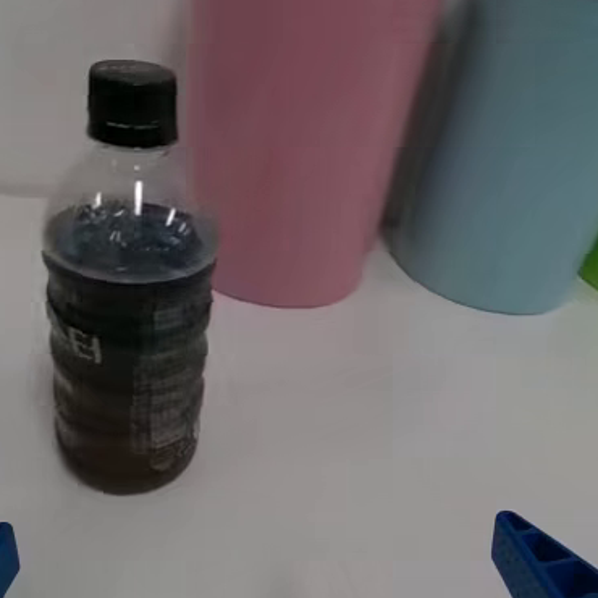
From one end to the other, the bottle is roughly 184 mm.
The real width of the bottle is roughly 63 mm.
Between the pink bin and the bottle, the more distant from the lens is the pink bin.
